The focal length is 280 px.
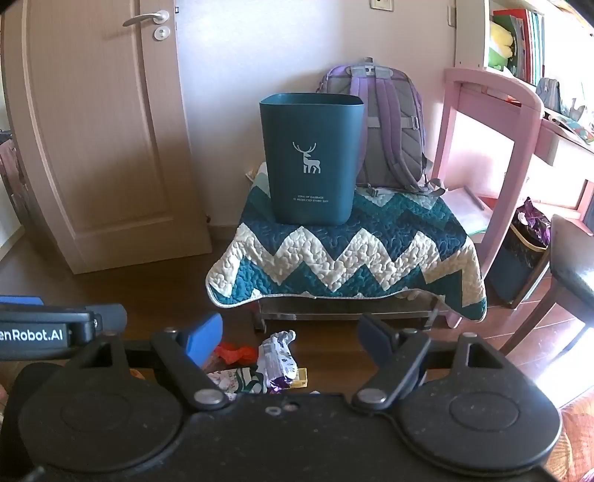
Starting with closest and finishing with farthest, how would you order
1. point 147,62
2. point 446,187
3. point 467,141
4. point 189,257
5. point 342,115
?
point 342,115 < point 147,62 < point 467,141 < point 446,187 < point 189,257

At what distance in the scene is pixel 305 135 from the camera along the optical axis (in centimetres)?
48.8

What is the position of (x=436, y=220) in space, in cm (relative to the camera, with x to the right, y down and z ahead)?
(37.9, -9.5, 65.3)

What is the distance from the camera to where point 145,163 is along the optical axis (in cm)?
85.3

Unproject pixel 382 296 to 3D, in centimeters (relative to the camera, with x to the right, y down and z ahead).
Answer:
(23.9, 10.7, 70.3)

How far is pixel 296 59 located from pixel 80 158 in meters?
0.856

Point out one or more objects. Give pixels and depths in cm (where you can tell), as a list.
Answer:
- wrappers (275,365): 64.0 cm
- closed door (104,130): 72.6 cm
- purple backpack (386,126): 70.1 cm
- dark chair (572,267)
- bin (312,159): 52.2 cm

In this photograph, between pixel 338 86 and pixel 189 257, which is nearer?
pixel 338 86

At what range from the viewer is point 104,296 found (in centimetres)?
97.8

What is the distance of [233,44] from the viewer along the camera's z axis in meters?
0.700

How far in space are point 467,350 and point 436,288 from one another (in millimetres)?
711

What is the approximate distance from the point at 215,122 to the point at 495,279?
1.250 metres

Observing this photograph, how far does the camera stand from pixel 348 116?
45.7 cm

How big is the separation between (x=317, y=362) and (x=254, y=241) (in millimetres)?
417

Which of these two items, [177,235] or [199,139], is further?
[177,235]

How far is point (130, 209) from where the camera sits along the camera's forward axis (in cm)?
95.1

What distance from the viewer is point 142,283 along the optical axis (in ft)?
3.406

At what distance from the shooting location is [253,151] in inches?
38.04
